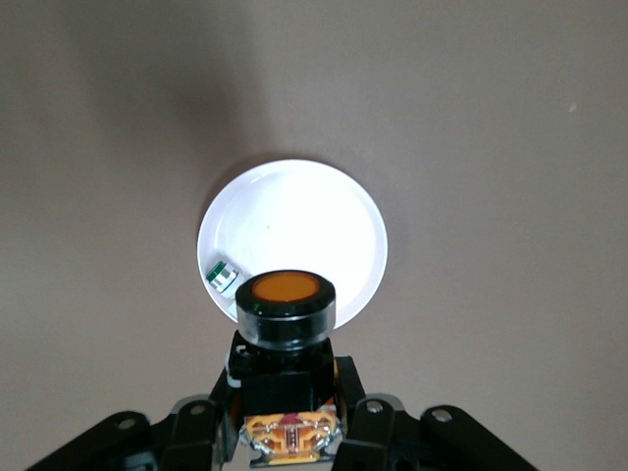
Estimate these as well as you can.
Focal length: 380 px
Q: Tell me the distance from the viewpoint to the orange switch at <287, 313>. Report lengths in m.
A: Roughly 0.12 m.
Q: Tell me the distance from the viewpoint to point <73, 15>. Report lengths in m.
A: Roughly 0.31 m.
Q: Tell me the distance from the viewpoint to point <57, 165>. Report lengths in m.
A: Roughly 0.34 m.
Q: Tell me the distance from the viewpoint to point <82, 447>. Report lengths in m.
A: Roughly 0.10 m.
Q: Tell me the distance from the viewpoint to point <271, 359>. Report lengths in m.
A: Roughly 0.13 m.
